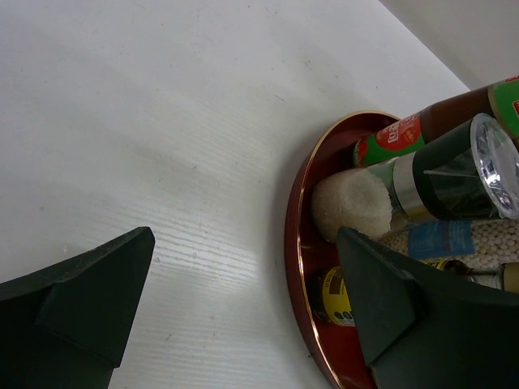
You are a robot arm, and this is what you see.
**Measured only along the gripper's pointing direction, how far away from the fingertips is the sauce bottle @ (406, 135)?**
Approx. 4.5 inches.

